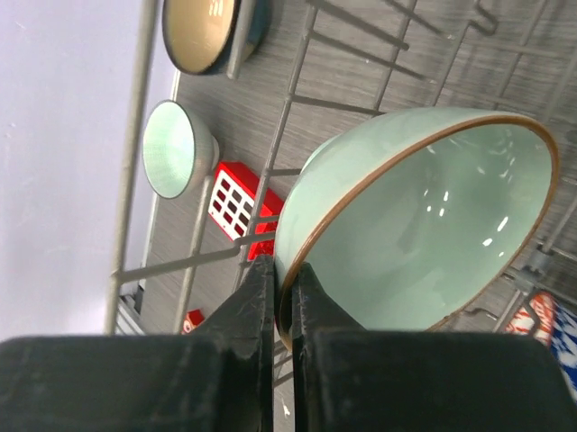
[request] Depth to the pale green bowl at (421, 225), please. Measure in cm.
[reply] 18.3 cm.
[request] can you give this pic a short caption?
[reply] gripper holding a bowl over a wire rack
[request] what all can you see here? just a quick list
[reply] brown-rimmed pale green bowl, smaller pale green dish, dark dish with a tan inside, wire rack, red item with white squares, red and blue patterned item, black gripper
[request] Depth-wise, which is further back, the spot at pixel (331, 271) or the spot at pixel (186, 148)?
[reply] The spot at pixel (186, 148).
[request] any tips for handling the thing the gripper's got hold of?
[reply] grip the rim gently, don't drop it
